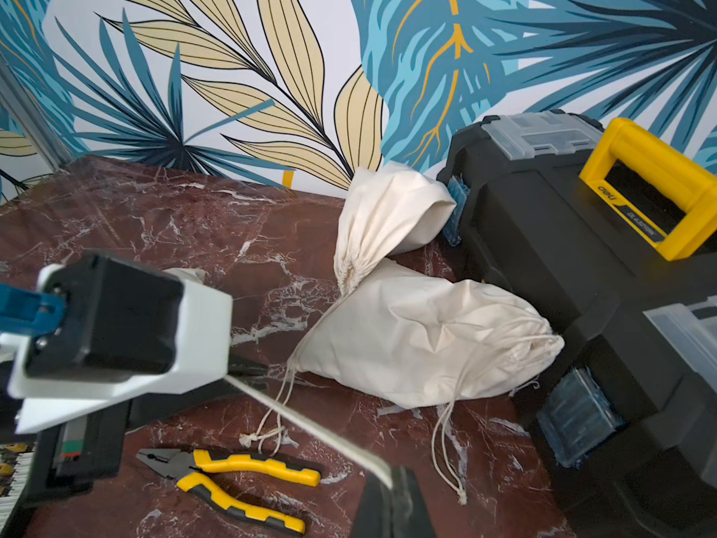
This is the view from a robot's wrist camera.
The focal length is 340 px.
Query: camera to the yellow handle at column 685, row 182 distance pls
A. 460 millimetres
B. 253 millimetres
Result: B
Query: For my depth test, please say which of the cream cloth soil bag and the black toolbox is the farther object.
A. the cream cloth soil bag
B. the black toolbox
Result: A
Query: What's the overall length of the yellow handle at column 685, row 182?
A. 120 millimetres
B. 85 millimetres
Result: A
